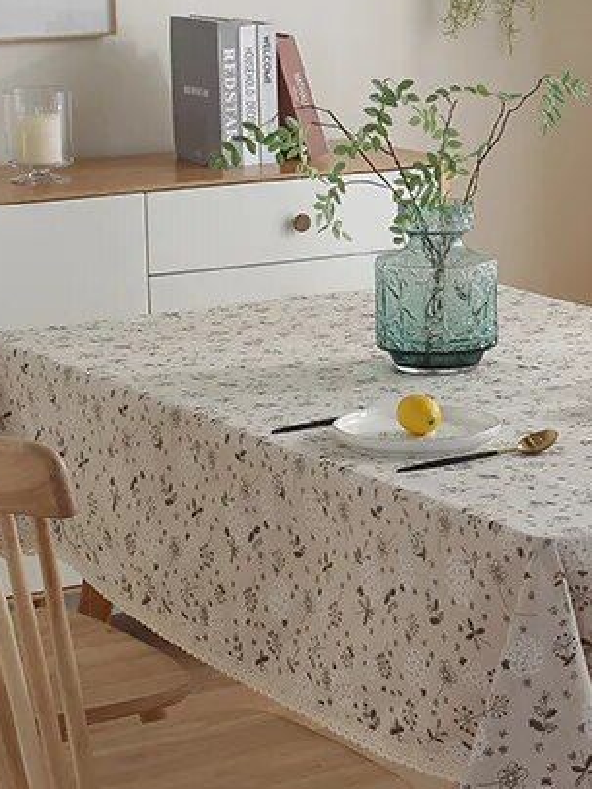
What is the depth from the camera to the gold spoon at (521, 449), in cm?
273.0
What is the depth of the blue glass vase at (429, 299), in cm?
311.7
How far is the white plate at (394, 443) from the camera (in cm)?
276.6
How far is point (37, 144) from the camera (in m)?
4.367
